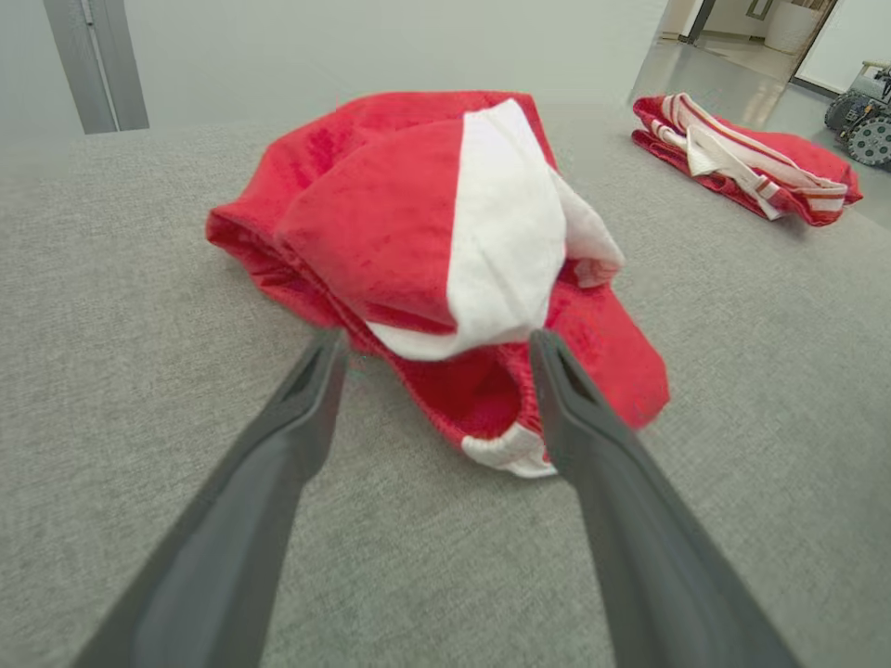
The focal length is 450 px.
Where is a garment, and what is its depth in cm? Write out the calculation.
Pixel: (765, 168)
Endpoints: (634, 103), (844, 207)
Size in pixels = sqrt((844 - 634)^2 + (207 - 103)^2) = 234 px
Actual size ≈ 19.0 cm
Depth = focal length * actual size / size in pixels = 450 * 19.0 / 234 = 36.5 cm
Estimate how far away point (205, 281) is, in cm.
19.0
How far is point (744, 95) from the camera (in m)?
2.64
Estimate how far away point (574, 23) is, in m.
0.80
